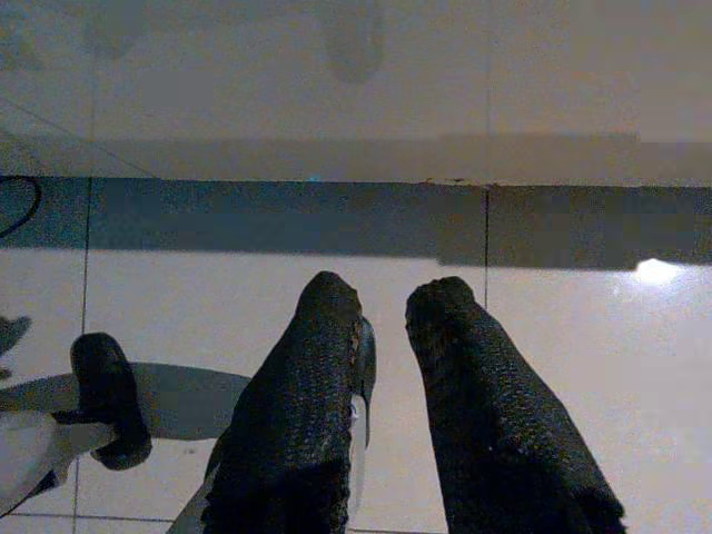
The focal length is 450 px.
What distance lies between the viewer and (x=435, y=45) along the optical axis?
0.758 ft

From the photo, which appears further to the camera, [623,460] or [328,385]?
[623,460]

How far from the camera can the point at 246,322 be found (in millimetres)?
599

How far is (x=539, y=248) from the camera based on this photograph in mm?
584

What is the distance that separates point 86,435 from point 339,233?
0.39 m

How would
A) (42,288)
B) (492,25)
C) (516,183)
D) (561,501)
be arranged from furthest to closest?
(42,288)
(516,183)
(492,25)
(561,501)

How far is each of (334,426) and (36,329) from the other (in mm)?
716

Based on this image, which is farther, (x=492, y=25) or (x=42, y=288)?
(x=42, y=288)

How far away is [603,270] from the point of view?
58.0 centimetres

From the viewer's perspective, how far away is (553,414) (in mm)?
63

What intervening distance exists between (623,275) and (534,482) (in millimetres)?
615

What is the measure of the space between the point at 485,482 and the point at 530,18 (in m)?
0.22

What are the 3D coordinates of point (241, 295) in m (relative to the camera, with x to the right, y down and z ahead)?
(-0.155, 0.047, 0.600)

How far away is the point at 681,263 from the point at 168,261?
0.68 metres

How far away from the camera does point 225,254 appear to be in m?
0.60

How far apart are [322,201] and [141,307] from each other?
28.9cm

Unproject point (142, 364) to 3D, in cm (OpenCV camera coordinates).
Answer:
(-29.4, 14.3, 60.7)

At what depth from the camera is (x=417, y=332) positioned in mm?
90

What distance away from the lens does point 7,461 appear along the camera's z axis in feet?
1.25

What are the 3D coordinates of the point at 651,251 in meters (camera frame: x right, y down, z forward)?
(0.387, -0.011, 0.578)

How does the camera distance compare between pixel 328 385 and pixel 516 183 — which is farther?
pixel 516 183

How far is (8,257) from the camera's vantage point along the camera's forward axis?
62.2 cm

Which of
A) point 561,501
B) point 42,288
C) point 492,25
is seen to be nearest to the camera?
point 561,501
